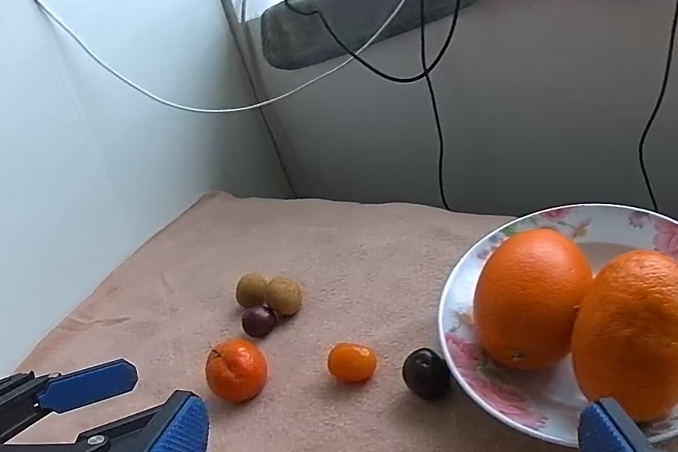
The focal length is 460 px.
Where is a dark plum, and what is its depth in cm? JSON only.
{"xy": [426, 374], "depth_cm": 23.4}
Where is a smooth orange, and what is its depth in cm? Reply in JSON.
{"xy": [529, 298], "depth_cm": 20.1}
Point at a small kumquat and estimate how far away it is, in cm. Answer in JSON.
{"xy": [352, 362], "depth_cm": 25.9}
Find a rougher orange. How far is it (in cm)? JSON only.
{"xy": [637, 336], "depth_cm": 14.9}
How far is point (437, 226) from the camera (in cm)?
36.5
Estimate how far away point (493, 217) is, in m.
0.365
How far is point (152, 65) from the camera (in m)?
0.439
